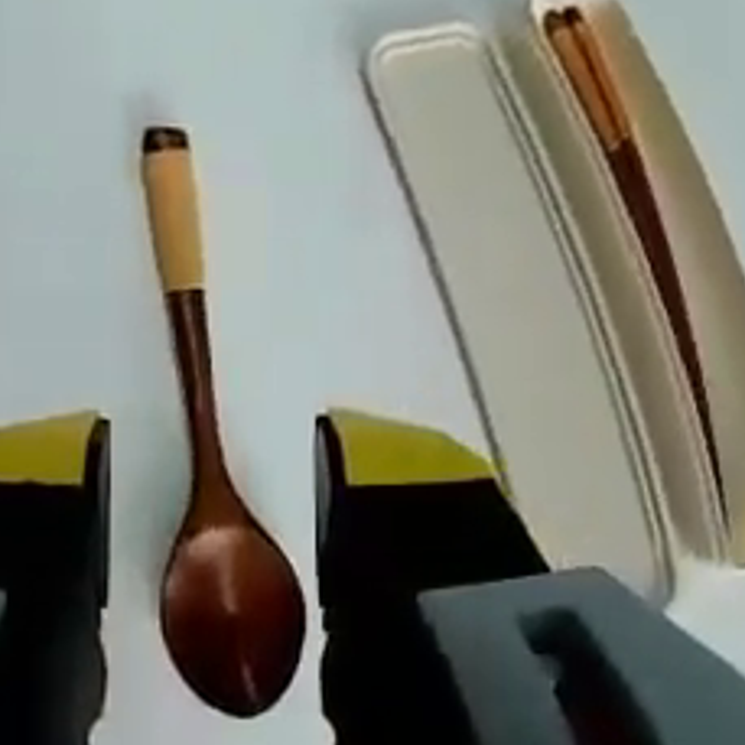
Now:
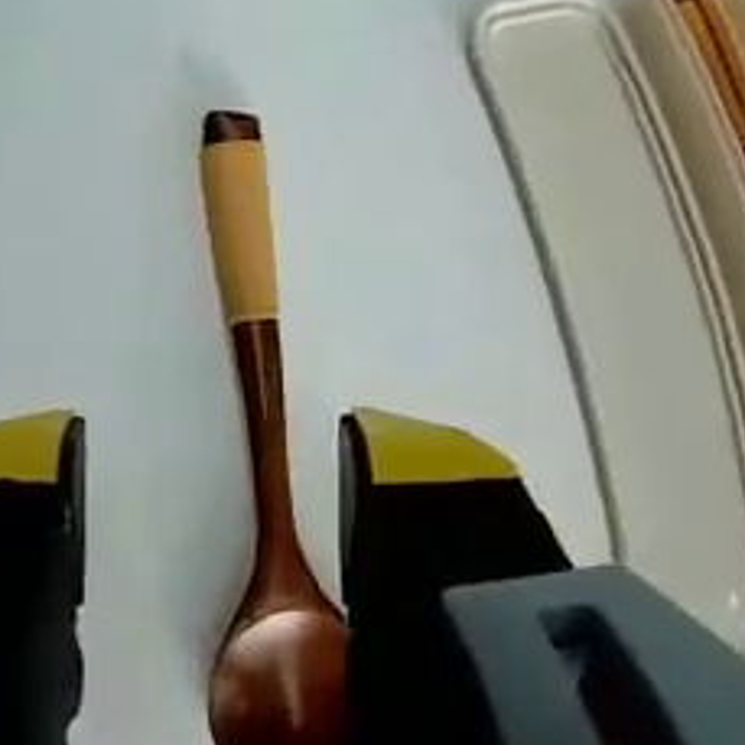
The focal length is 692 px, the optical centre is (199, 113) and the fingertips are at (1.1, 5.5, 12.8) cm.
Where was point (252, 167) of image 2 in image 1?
[183, 171]
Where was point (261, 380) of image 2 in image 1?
[191, 338]
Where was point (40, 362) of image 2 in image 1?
[10, 346]
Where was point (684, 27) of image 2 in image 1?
[552, 51]
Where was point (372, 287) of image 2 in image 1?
[282, 268]
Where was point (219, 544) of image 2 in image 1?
[164, 486]
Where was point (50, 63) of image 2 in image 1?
[15, 92]
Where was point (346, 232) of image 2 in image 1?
[260, 224]
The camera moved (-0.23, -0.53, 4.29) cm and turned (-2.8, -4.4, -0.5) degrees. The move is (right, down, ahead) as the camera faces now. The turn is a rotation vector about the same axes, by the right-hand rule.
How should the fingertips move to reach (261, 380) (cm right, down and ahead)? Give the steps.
Match in image 1: (191, 338)
Lens distortion: large, but it has little effect on this depth
Without the rotation = (191, 338) rotated by (2.8, 4.4, 0.5) degrees = (242, 302)
Shift in y = 302 − 380 = -78 px
Pixels from centre = 302 − 113 = 189 px
Depth = (focal length × move down − pixels from centre × move ahead) / shift = (692 × (-0.53) − 189 × 4.29) / (-78) = (-366.76 − 810.81) / (-78) = -1177.57 / (-78) = 15.1 cm
Right of the camera ≈ 1.4 cm
Down from the camera ≈ 6.2 cm
Offset = (right, down, depth) − fingertips = (1.4, 6.2, 15.1) − (1.1, 5.5, 12.8) = (0.3, 0.7, 2.3) cm
Between the fingers? no
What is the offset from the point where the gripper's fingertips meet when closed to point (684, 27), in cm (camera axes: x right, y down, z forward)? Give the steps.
Match in image 1: (552, 51)
Lens distortion: too large to triangulate
Depth by eye ≈ 18.3 cm
Right of the camera ≈ 15.7 cm
Down from the camera ≈ -2.8 cm
Offset = (right, down, depth) − fingertips = (15.7, -2.8, 18.3) − (1.1, 5.5, 12.8) = (14.6, -8.3, 5.5) cm
Between the fingers? no
